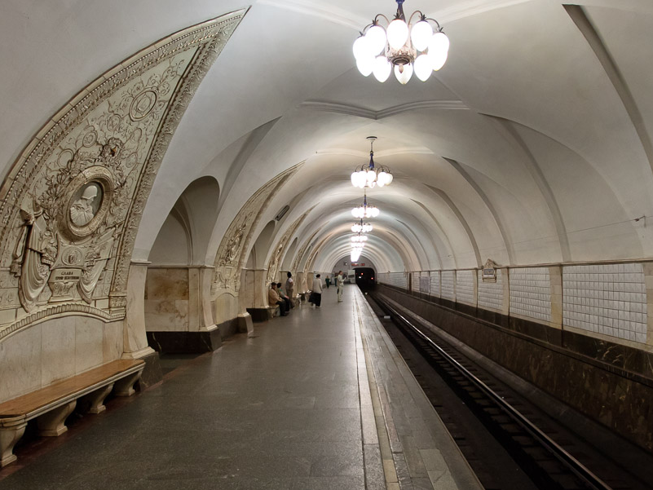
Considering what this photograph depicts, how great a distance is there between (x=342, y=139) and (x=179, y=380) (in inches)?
215

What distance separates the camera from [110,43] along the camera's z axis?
3.53 metres

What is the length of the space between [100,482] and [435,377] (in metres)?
7.75

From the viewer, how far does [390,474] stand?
10.4ft

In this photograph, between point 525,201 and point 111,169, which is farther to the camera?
point 525,201

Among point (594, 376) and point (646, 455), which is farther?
point (594, 376)

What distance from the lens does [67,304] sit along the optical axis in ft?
15.2

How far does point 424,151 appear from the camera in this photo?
9.42 metres

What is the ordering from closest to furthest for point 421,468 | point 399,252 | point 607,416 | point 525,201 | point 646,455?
point 421,468
point 646,455
point 607,416
point 525,201
point 399,252

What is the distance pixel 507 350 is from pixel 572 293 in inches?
104

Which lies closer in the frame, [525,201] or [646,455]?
[646,455]

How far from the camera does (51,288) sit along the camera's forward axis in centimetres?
437

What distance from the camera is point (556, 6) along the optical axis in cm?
382

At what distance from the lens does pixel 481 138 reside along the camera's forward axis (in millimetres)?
7083

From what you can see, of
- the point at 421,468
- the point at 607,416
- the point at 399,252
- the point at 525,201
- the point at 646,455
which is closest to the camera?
the point at 421,468

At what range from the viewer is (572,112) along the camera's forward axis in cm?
491

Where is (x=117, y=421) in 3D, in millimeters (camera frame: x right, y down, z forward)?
(-2117, 1810, 4613)

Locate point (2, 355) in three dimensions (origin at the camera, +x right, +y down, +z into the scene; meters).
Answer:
(-2.61, 0.90, 3.76)

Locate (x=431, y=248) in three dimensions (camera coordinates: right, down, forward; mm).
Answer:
(4316, 163, 17885)

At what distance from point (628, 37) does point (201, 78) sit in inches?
154

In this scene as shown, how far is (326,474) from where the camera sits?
3.20 metres

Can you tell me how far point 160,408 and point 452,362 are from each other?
266 inches

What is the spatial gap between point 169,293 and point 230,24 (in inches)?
214
